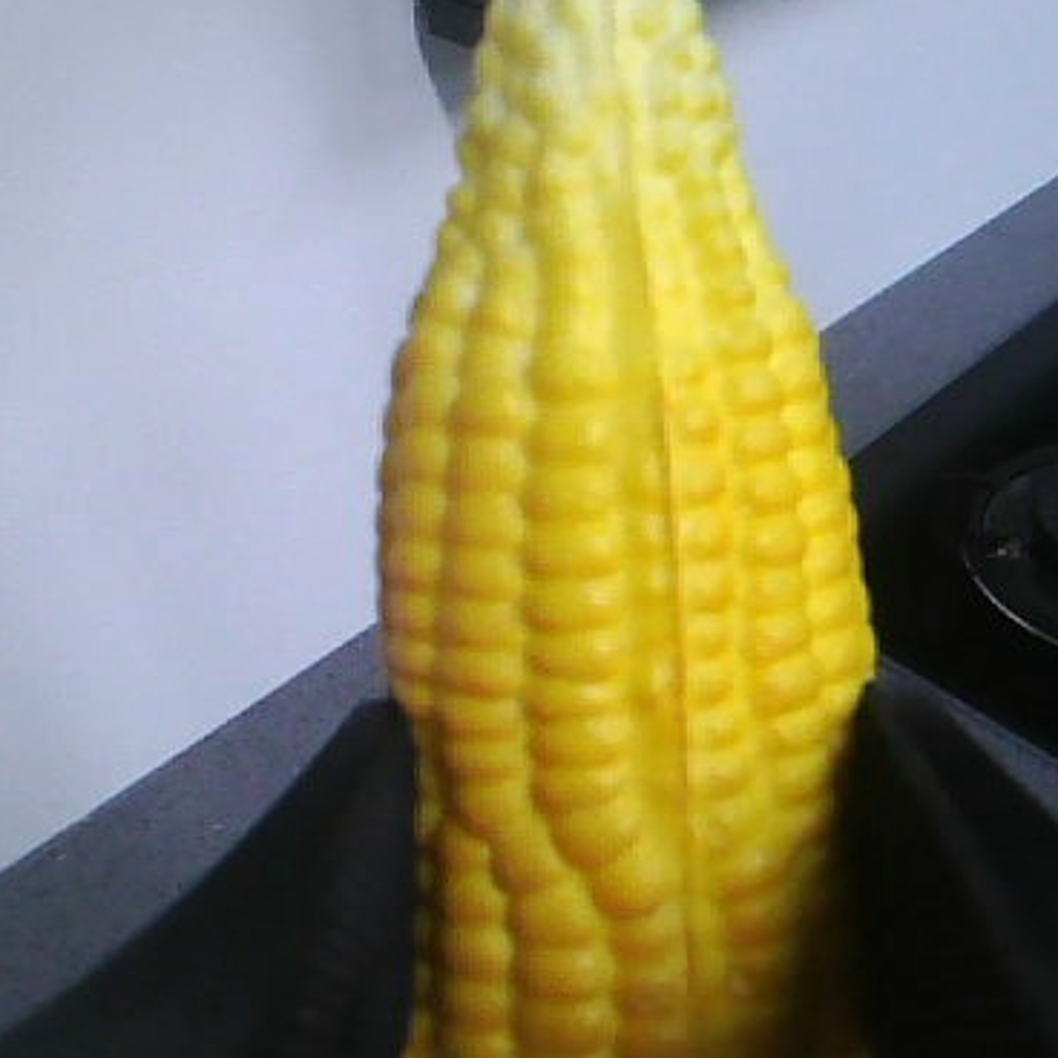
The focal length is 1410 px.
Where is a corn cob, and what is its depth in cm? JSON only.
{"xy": [622, 524], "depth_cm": 10.2}
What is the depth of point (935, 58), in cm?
85.6
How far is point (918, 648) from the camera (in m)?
0.65
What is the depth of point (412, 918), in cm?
10.5
